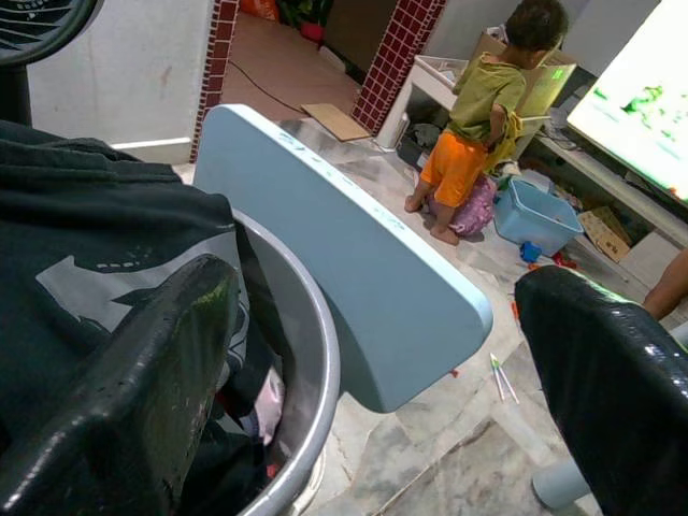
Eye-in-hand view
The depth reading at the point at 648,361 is 0.063 m.
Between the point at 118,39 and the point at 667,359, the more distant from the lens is the point at 118,39.
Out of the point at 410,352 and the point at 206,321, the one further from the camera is the point at 410,352.
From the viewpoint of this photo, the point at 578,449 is 0.080 m away.
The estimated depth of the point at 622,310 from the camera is 0.071 m.
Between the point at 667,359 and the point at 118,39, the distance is 1.140 m.
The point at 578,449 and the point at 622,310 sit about 0.028 m from each other.
